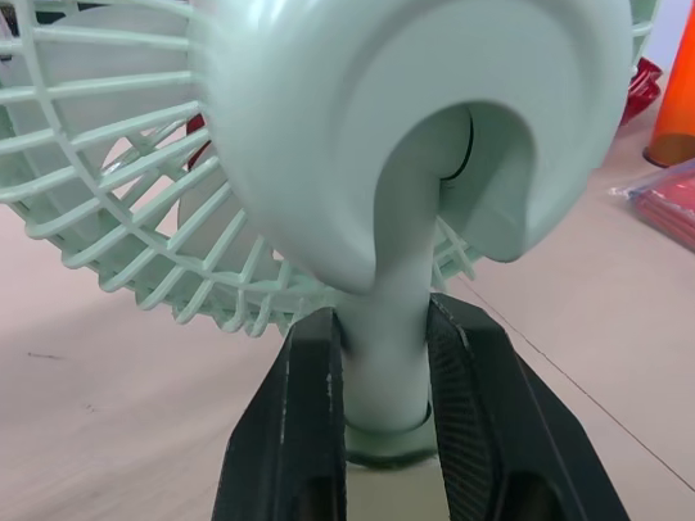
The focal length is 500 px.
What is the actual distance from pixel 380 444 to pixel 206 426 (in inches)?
5.47

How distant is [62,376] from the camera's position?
0.248 meters

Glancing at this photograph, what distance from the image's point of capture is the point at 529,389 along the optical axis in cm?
6.6

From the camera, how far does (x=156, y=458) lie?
20.2 cm

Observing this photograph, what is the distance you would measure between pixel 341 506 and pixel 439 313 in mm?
34

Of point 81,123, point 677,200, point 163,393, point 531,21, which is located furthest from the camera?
point 677,200

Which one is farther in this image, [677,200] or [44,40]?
[677,200]

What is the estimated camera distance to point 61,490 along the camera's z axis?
0.633ft

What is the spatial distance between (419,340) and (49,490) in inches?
7.20

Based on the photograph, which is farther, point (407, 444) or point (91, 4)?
point (407, 444)

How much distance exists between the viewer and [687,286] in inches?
10.79

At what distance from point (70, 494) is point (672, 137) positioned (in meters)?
0.455

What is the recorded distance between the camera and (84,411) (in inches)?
8.93

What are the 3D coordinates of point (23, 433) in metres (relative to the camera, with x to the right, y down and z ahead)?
(-0.144, 0.077, 0.218)

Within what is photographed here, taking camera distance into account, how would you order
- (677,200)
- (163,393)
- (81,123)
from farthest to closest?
(677,200)
(163,393)
(81,123)

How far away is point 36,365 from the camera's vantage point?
255 millimetres

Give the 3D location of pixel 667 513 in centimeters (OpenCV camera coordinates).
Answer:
(11.1, 8.8, 17.2)

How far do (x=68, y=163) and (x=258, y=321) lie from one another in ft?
0.143

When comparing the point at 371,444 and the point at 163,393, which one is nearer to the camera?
the point at 371,444

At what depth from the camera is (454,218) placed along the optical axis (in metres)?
0.077

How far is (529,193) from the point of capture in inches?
2.52

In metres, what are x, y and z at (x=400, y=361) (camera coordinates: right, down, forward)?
(0.010, 0.018, 0.091)
